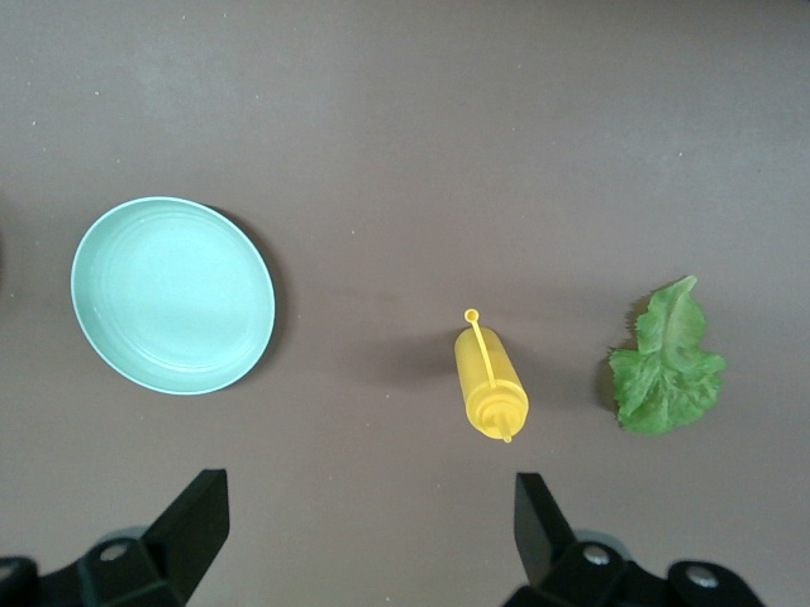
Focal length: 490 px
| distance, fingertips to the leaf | 44.0 centimetres |
